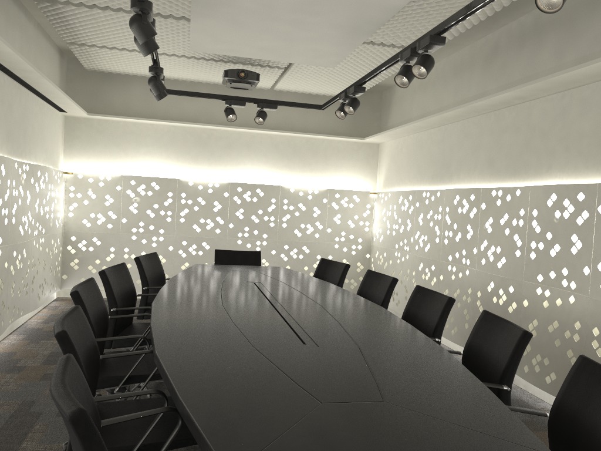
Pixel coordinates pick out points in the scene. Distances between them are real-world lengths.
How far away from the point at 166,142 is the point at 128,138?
0.42 meters

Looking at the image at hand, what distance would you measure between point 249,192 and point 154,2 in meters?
2.97

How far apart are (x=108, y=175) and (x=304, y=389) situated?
4898 mm

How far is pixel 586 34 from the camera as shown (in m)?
3.21

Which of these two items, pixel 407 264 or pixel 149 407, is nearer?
pixel 149 407

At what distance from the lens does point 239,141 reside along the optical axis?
620 cm

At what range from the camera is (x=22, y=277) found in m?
4.31

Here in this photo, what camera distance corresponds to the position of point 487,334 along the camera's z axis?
2276 mm

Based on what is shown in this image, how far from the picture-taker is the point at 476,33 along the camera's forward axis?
4.25 m

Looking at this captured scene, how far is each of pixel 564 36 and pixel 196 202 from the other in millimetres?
4023

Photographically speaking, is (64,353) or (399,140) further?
(399,140)

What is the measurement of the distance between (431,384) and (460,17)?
163 cm

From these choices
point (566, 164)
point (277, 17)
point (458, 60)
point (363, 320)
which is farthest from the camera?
point (458, 60)

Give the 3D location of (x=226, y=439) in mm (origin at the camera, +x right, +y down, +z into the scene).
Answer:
(-164, 473, 1152)

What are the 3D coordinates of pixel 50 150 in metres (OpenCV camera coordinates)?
(-2.52, -0.76, 5.25)

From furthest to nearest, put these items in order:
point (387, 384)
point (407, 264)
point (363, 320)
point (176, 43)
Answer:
point (407, 264), point (176, 43), point (363, 320), point (387, 384)

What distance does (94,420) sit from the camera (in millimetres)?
1338

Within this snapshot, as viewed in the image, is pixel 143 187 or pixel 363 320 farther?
pixel 143 187

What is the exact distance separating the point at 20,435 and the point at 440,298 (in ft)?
7.26

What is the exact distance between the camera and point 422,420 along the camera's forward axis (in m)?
1.32

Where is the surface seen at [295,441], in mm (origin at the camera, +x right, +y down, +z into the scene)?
(-11, 482, 1161)

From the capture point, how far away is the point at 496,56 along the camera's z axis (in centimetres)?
414

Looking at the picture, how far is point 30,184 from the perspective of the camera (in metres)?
4.44
